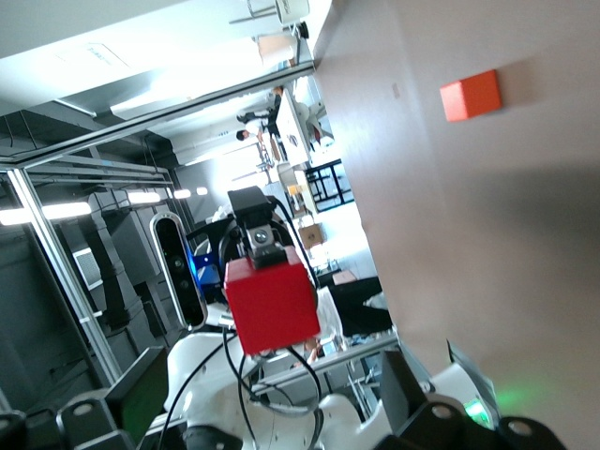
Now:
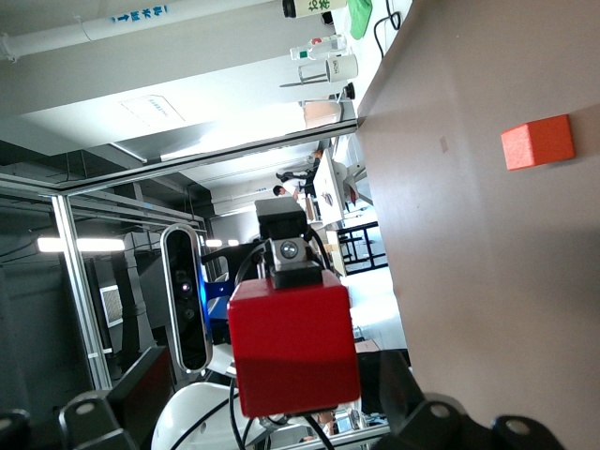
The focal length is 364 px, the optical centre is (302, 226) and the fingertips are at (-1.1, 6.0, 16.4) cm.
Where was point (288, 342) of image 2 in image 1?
[272, 305]
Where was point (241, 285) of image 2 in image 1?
[229, 266]
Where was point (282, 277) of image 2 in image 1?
[259, 261]
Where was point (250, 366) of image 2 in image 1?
[245, 325]
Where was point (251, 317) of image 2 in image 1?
[241, 293]
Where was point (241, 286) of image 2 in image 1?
[229, 267]
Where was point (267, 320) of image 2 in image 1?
[253, 294]
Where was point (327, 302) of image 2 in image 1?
[293, 276]
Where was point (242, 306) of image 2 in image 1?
[234, 285]
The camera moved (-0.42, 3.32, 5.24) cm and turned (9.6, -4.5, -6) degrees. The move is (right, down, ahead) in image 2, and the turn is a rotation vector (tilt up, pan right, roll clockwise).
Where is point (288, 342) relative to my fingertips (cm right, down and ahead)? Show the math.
Match in image 1: (272, 305)
Lens distortion: small
With the camera's turn undone = (272, 305) rotated by (-9.6, 4.5, 6) degrees = (288, 369)
Shift in y = 369 - 342 = 27 px
Pixels from centre = 369 - 226 = 143 px
Depth = (focal length * move down - pixels from centre * move ahead) / shift = (364 * 3.32 - 143 * 5.24) / 27 = (1208.48 - 749.32) / 27 = 459.16 / 27 = 17.0 cm
Right of the camera = (x - centre x) * depth / focal length = (288 - 302) * 17.0 / 364 = -0.7 cm
Down from the camera = (y - centre y) * depth / focal length = (342 - 226) * 17.0 / 364 = 5.4 cm
From the fingertips = (right, down, depth) - fingertips = (-0.7, 5.4, 17.0) - (-1.1, 6.0, 16.4) = (0.4, -0.6, 0.6) cm
Is that point where the fingertips would close? maybe
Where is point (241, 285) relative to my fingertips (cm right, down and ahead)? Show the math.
Match in image 1: (229, 266)
Lens distortion: small
With the camera's turn undone = (229, 266) rotated by (-9.6, 4.5, 6) degrees = (249, 322)
Shift in y = 322 - 285 = 37 px
Pixels from centre = 322 - 226 = 96 px
Depth = (focal length * move down - pixels from centre * move ahead) / shift = (364 * 3.32 - 96 * 5.24) / 37 = (1208.48 - 503.04) / 37 = 705.44 / 37 = 19.1 cm
Right of the camera = (x - centre x) * depth / focal length = (241 - 302) * 19.1 / 364 = -3.2 cm
Down from the camera = (y - centre y) * depth / focal length = (285 - 226) * 19.1 / 364 = 3.1 cm
From the fingertips = (right, down, depth) - fingertips = (-3.2, 3.1, 19.1) - (-1.1, 6.0, 16.4) = (-2.1, -2.9, 2.7) cm
Is that point where the fingertips would close? no
